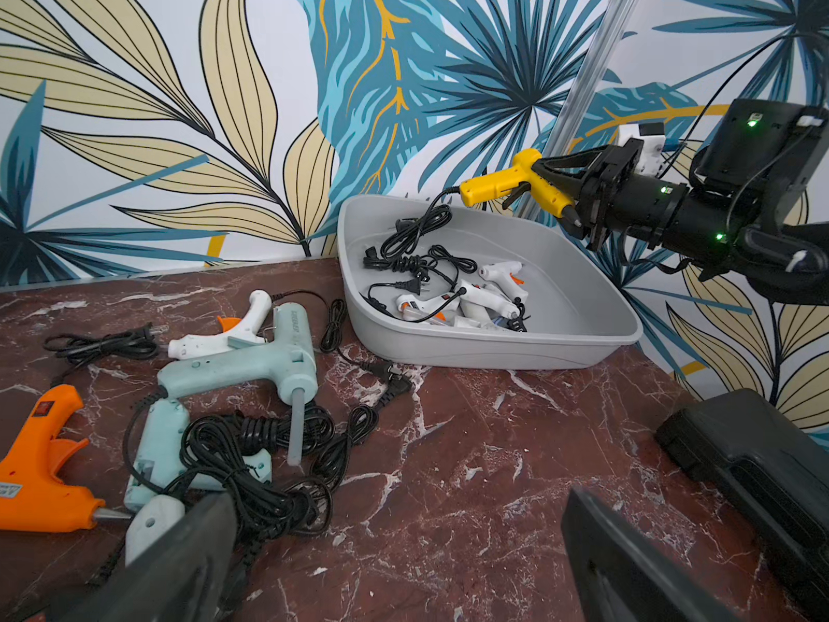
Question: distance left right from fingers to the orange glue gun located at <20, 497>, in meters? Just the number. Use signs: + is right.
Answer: -0.284

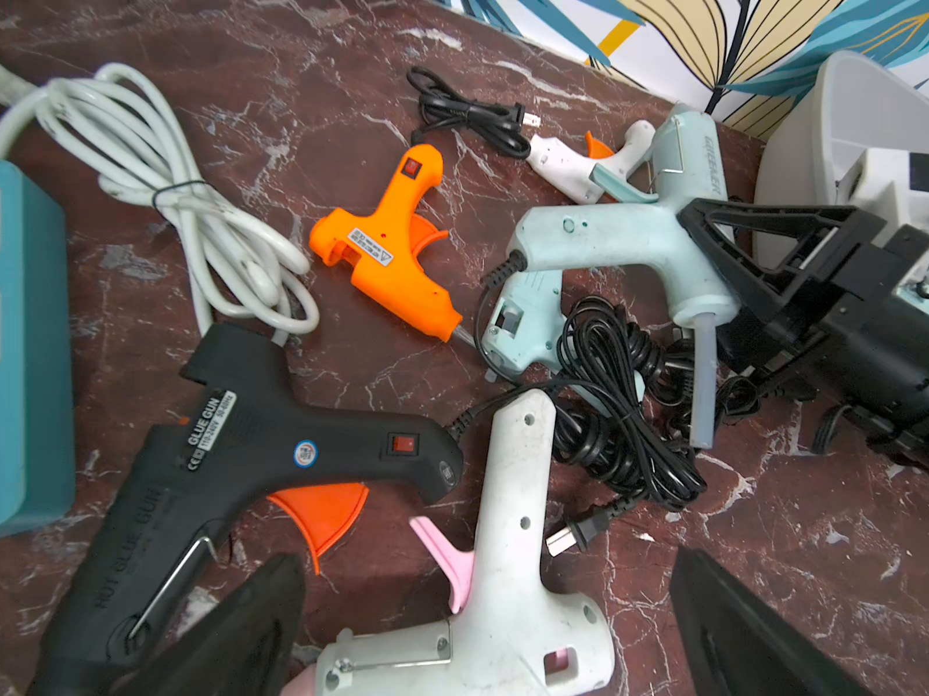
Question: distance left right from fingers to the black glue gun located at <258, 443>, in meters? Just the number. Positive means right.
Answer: -0.104

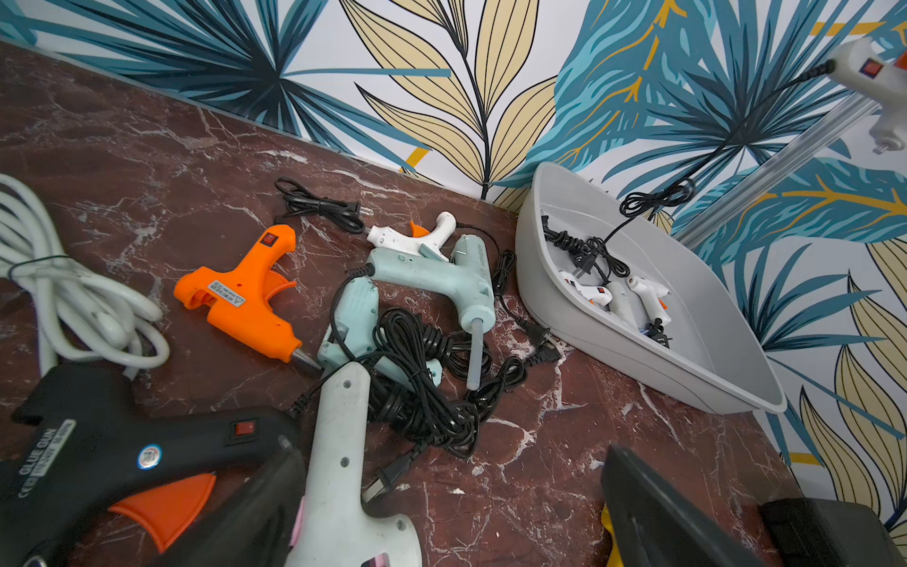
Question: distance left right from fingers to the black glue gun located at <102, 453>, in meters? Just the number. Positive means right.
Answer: -0.189

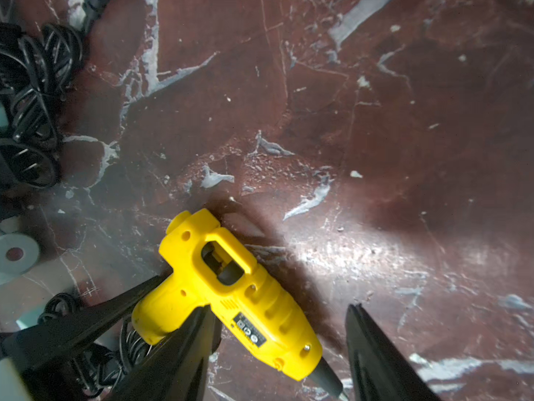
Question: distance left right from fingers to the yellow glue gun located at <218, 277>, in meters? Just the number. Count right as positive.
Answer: -0.035

